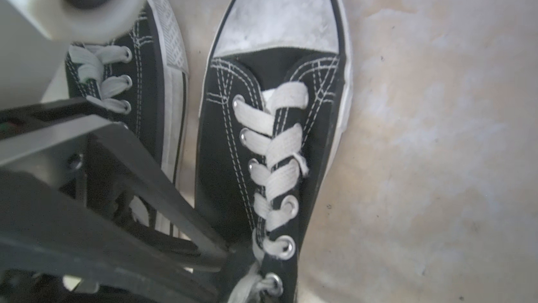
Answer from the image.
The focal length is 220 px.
How do I reposition the tool tip sideways and up or down so it's aimed at the top eyelet located at 277,282?
5mm to the right, then 10mm up.

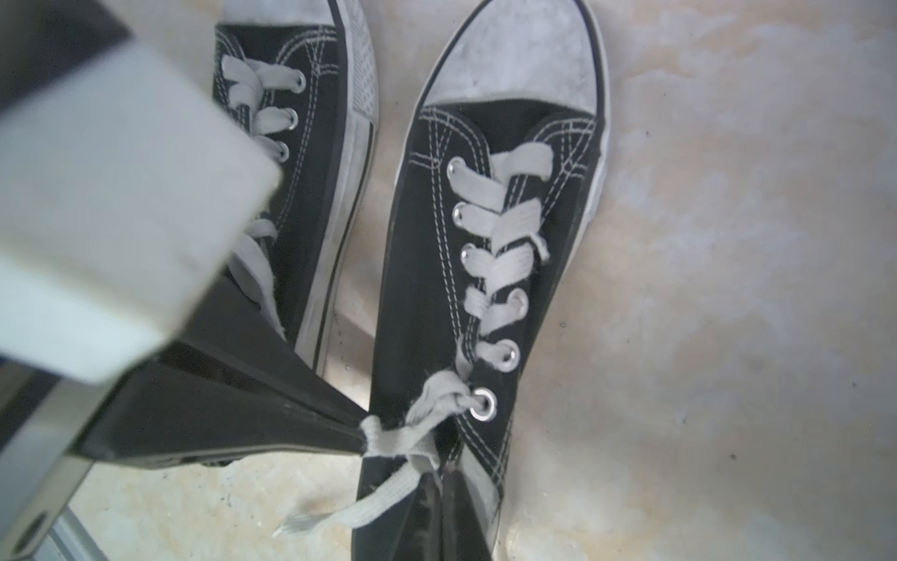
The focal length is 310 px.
How do I reposition the tool tip sideways and up or down so it's aimed at the top eyelet located at 483,403?
13mm to the right, then 12mm up.

